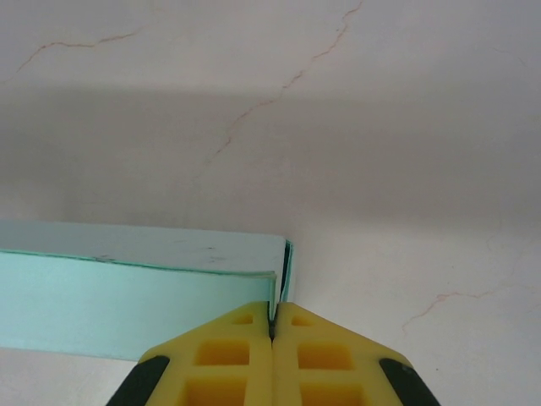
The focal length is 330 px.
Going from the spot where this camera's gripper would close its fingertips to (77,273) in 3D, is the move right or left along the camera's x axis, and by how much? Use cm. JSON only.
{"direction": "left", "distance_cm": 6.0}

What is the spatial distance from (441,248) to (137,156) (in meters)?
0.204

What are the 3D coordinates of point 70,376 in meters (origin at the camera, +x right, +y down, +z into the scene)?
(-0.127, 0.111, 0.210)

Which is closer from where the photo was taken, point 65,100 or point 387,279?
point 387,279

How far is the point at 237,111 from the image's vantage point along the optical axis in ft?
0.729

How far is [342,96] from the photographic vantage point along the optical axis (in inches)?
8.56

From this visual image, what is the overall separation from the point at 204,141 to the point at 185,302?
143 millimetres

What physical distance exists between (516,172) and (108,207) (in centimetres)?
26.1

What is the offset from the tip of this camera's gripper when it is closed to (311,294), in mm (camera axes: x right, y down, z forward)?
(25, 23, 110)

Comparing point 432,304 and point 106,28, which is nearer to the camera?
point 432,304

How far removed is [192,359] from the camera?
0.207 feet

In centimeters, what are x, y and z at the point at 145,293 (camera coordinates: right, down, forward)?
(-3.7, 2.7, 10.0)

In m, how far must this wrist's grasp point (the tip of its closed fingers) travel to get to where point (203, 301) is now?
0.021

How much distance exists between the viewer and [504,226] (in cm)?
19.9

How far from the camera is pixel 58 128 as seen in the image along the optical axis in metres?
0.232

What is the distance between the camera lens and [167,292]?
0.098m

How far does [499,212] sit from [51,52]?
0.322m

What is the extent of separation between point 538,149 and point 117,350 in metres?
0.249

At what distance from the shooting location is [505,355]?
7.49 inches

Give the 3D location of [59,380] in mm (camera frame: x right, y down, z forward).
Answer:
(-134, 113, 210)

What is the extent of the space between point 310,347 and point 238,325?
18 mm

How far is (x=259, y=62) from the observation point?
0.225 metres

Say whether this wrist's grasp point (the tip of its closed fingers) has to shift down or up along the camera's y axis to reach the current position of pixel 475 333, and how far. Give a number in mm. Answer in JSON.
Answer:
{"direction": "down", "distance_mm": 43}

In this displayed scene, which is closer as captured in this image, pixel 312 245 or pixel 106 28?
pixel 312 245

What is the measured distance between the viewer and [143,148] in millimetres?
225
